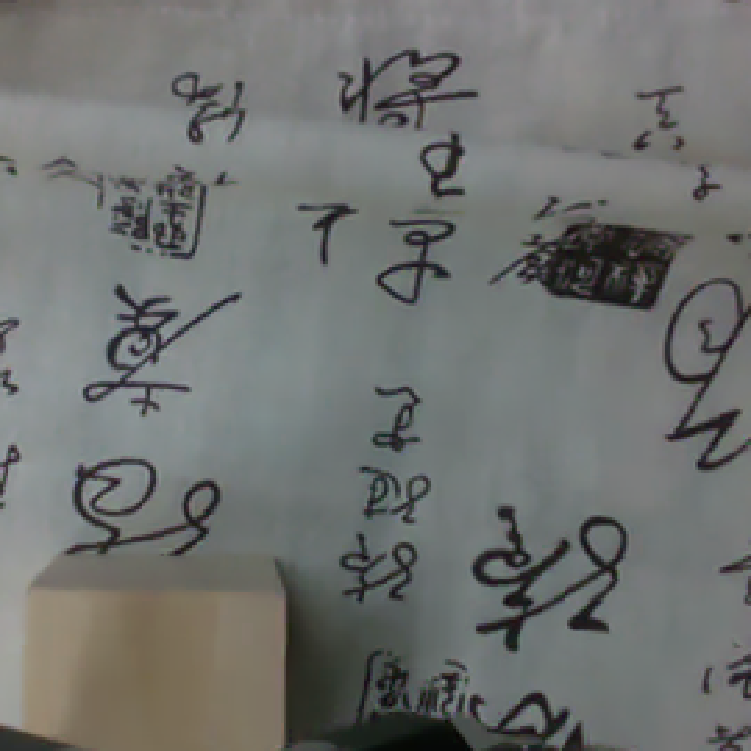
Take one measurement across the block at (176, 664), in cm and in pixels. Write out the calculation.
Physical span ≈ 5.7 cm
Edges: (26, 664), (285, 664)
Apparent span = 285 − 26 = 259 px
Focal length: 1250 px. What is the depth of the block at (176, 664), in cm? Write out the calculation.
Distance = focal length × physical span / apparent span = 1250 × 5.7 / 259 = 27.5 cm
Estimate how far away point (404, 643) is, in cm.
33.5
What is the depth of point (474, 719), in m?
0.34
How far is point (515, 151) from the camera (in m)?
0.30
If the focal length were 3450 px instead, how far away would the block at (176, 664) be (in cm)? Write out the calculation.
Distance = focal length × physical span / apparent span = 3450 × 5.7 / 259 = 75.9 cm
